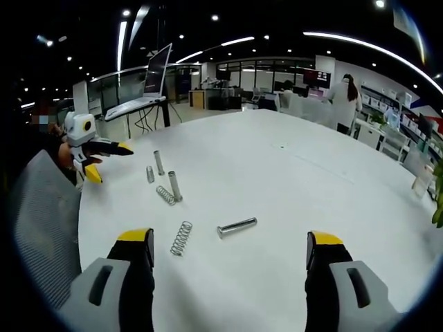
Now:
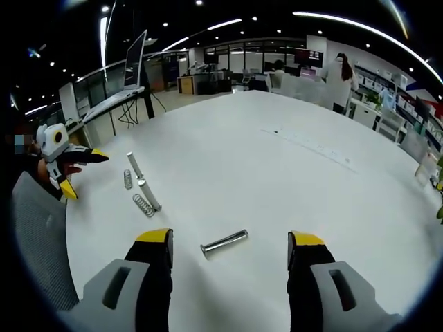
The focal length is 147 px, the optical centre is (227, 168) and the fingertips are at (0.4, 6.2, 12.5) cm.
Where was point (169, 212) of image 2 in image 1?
[189, 203]
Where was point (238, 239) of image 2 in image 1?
[249, 225]
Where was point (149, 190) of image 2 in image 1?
[175, 181]
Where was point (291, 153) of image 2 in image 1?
[295, 165]
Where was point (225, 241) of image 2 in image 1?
[238, 226]
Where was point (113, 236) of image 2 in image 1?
[133, 220]
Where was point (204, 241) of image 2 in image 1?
[221, 224]
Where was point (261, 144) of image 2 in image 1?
[269, 156]
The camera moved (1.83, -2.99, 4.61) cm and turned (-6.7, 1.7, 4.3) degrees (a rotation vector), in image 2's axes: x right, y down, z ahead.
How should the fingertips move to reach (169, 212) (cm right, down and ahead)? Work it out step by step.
Match in image 1: (189, 203)
Lens distortion: too large to triangulate
Estimated depth ≈ 20.0 cm
Right of the camera ≈ -8.7 cm
Down from the camera ≈ 6.5 cm
From the fingertips = (right, down, depth) - fingertips = (-8.7, 6.5, 20.0) - (0.4, 6.2, 12.5) = (-9.1, 0.3, 7.5) cm
Is that point where the fingertips would close? no
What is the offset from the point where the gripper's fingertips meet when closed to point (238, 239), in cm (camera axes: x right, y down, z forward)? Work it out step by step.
Match in image 1: (249, 225)
Lens distortion: small
Corrected for the turn = (249, 225) rotated by (6.7, -1.7, -4.3) degrees = (247, 204)
Shift in y = 204 - 239 = -35 px
Pixels from centre = 204 - 168 = 36 px
Depth = (focal length × move down - pixels from centre × move ahead) / shift = (147 × (-2.99) - 36 × 4.61) / (-35) = (-439.53 - 165.96) / (-35) = -605.49 / (-35) = 17.3 cm
Right of the camera ≈ 1.4 cm
Down from the camera ≈ 9.1 cm
From the fingertips = (right, down, depth) - fingertips = (1.4, 9.1, 17.3) - (0.4, 6.2, 12.5) = (1.0, 2.9, 4.8) cm
Is that point where the fingertips would close? no
